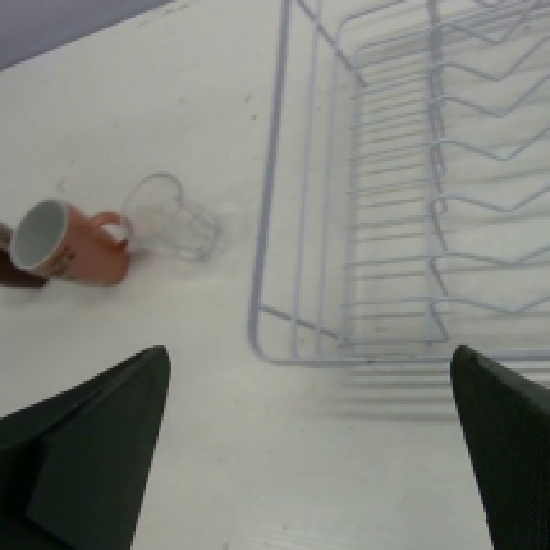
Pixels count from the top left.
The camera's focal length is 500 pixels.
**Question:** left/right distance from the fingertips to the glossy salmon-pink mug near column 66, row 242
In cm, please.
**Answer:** left by 20.5cm

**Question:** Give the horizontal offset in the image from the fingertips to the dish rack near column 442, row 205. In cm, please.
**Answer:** right by 9.8cm

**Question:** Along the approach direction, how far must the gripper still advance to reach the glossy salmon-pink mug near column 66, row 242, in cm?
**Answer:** 21.5cm

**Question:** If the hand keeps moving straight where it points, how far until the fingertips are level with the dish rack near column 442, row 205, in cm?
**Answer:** 20.3cm

